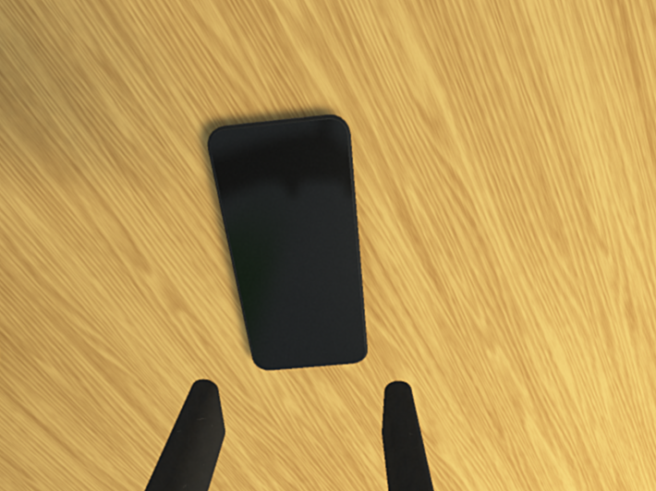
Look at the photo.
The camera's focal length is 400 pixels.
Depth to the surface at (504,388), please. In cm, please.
28 cm.
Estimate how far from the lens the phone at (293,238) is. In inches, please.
9 in.
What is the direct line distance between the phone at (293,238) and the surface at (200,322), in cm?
9 cm.
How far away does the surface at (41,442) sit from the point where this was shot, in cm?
30 cm.
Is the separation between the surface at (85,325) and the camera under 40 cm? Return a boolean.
True
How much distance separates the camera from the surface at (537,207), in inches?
9 in.
